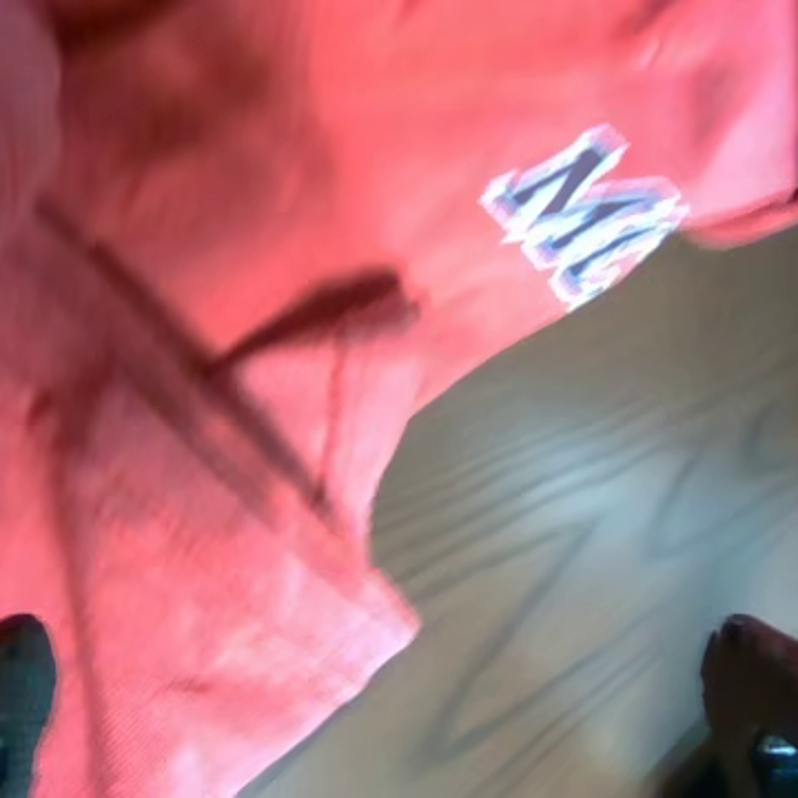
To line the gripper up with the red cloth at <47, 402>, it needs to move 6.3 cm to the left.
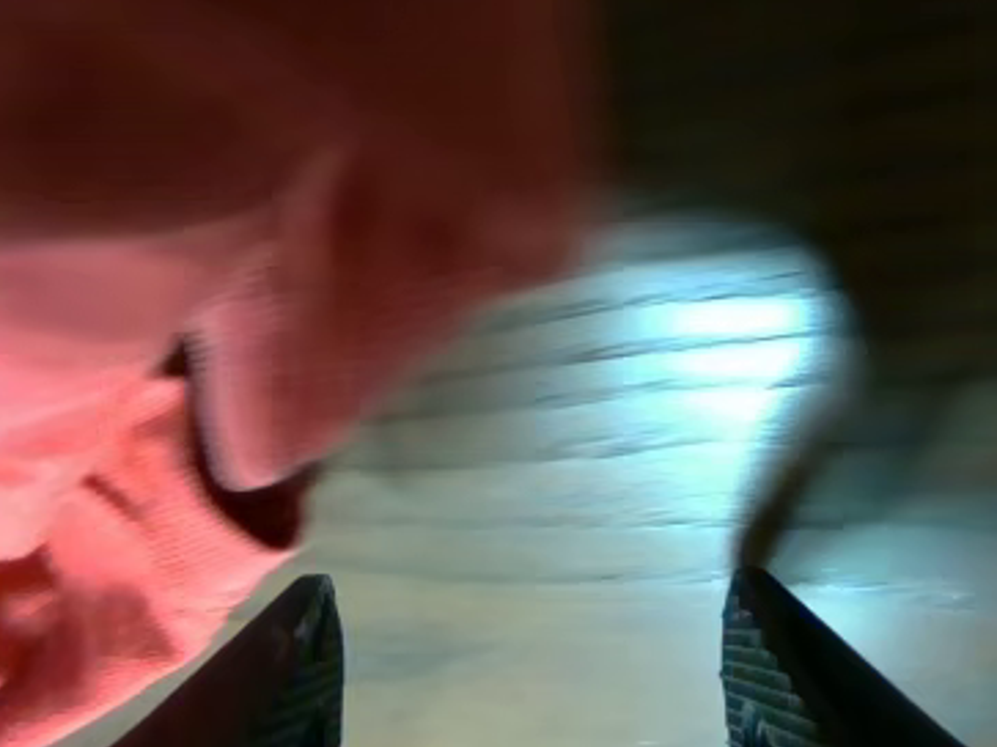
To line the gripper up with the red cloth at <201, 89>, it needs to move 2.3 cm to the left.
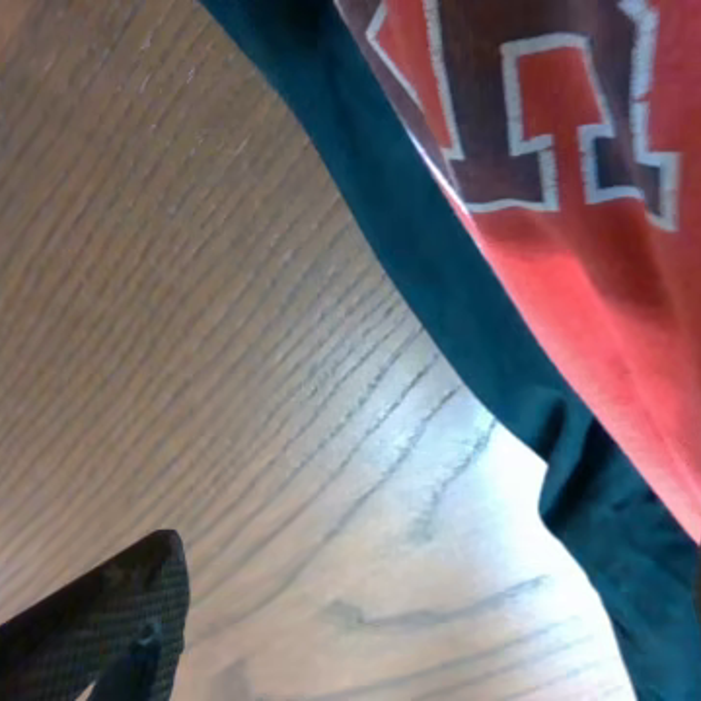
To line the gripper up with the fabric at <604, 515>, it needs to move 4.0 cm to the right.
